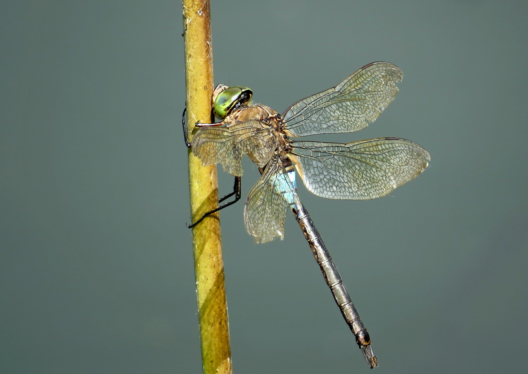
Estimate the actual length of the dragonfly. (in cm) around 6.8 centimetres
please estimate depth for the dragonfly
(in cm) around 13.5 centimetres
